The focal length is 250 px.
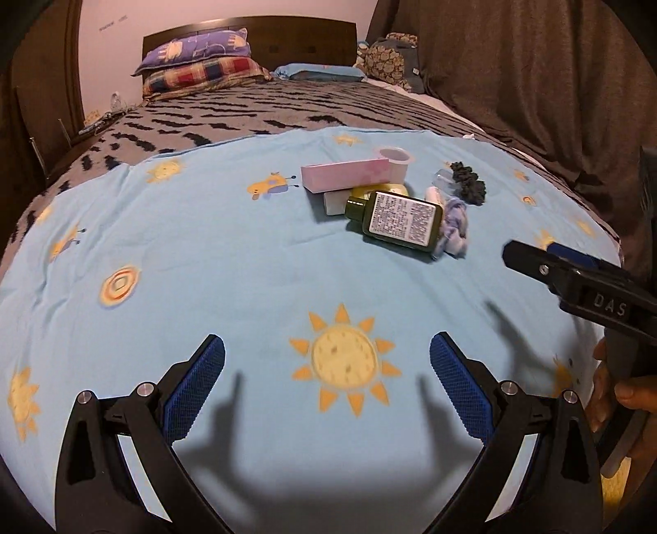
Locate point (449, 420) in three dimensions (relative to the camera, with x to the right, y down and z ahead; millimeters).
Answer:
(70, 90, 113)

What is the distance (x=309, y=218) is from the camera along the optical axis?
0.229 metres

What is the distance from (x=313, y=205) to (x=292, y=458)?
214mm

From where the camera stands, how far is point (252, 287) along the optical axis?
0.558 feet

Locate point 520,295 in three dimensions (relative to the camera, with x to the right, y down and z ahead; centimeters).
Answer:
(16.8, 2.7, 17.4)

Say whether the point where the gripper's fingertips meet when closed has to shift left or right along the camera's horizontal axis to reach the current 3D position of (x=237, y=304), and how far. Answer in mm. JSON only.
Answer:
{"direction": "left", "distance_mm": 60}

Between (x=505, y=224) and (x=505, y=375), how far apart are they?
7.70 inches

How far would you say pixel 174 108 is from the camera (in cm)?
72.8

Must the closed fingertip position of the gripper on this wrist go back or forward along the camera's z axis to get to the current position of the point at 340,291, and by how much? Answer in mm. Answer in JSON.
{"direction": "forward", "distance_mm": 43}

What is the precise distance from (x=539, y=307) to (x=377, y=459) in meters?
0.186

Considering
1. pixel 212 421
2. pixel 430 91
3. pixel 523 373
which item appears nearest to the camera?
pixel 212 421

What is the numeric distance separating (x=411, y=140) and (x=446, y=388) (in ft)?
1.488

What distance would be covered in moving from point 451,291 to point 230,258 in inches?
6.81

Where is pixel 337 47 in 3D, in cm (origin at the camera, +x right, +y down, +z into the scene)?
(6.1, -152.0, 128.4)

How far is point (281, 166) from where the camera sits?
0.299 meters

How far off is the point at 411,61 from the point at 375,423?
1.753 metres

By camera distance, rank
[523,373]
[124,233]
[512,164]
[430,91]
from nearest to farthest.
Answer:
1. [523,373]
2. [124,233]
3. [512,164]
4. [430,91]

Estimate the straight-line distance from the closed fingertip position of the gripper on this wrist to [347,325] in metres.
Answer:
0.028

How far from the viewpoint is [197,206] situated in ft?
0.768

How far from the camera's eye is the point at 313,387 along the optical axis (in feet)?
0.415

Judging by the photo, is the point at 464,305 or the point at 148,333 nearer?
the point at 148,333

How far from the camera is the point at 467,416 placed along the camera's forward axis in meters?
0.067

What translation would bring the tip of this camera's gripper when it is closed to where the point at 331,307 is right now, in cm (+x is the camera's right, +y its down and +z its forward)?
(0.2, -0.6, 3.4)

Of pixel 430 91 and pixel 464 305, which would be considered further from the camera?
pixel 430 91

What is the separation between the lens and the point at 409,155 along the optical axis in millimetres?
250

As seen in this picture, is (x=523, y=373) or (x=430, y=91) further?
(x=430, y=91)

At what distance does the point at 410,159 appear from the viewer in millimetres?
242
